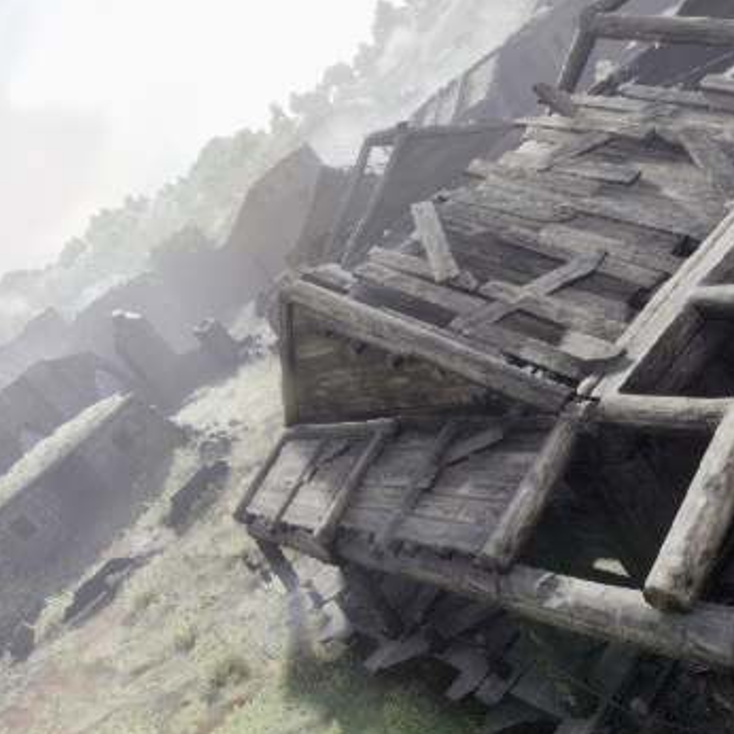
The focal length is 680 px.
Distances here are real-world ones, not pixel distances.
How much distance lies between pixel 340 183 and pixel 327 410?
27722mm

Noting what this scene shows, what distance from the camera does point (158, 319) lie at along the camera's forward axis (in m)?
62.5

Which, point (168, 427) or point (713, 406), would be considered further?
point (168, 427)

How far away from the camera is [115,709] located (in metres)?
15.2

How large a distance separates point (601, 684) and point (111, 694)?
12707mm

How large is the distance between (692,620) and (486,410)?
460 cm

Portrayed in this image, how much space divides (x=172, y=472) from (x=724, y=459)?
22.4m

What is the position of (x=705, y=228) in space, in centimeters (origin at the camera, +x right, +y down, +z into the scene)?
(490, -191, 1155)

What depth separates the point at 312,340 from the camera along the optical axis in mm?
12890

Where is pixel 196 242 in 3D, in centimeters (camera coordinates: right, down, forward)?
(-2057, -1416, 8173)

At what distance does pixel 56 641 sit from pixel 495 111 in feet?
133

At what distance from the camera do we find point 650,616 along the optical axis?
268 inches

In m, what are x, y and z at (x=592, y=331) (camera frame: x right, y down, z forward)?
(3.11, -0.39, 10.48)

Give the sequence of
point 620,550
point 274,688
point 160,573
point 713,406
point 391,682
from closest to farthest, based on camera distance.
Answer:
point 713,406, point 620,550, point 391,682, point 274,688, point 160,573

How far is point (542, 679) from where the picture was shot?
9809 mm

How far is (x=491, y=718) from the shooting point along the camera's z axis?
10.1 m

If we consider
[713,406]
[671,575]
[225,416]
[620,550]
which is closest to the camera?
[671,575]

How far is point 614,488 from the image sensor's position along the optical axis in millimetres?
9325

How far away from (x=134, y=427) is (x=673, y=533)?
25.1m

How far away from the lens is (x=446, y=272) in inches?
465

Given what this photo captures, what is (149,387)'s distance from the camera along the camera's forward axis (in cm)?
3793

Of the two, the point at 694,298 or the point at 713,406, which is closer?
the point at 713,406

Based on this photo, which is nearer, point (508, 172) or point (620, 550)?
point (620, 550)
